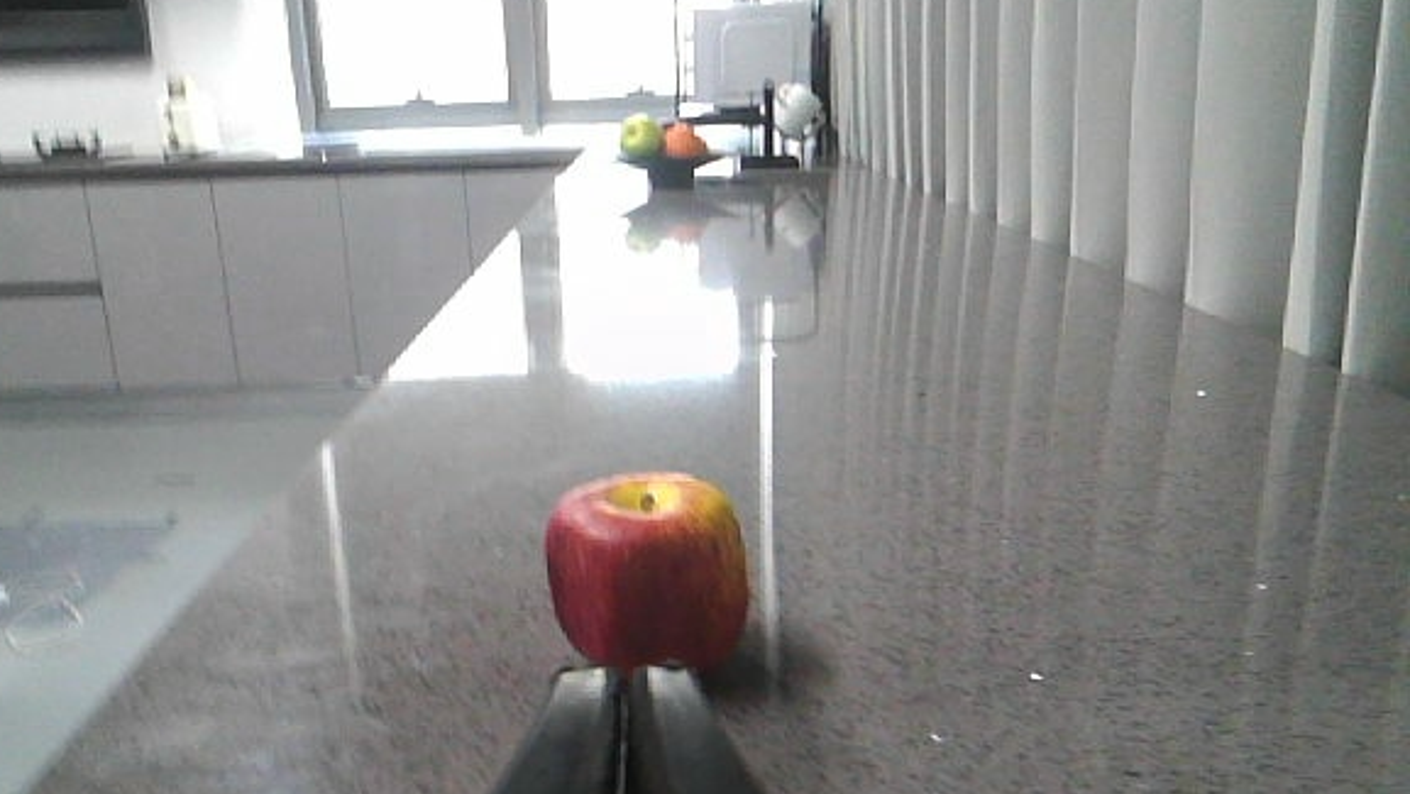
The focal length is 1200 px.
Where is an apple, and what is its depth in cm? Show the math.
Position in the image: (646, 563)
Edges: (548, 570), (746, 570)
Size in pixels = 746 - 548 = 198 px
Real size ≈ 6.8 cm
Depth = focal length · real size / size in pixels = 1200 · 6.8 / 198 = 41.2 cm
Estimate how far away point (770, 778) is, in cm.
36.2
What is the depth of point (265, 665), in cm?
45.0
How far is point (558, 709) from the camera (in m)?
0.115
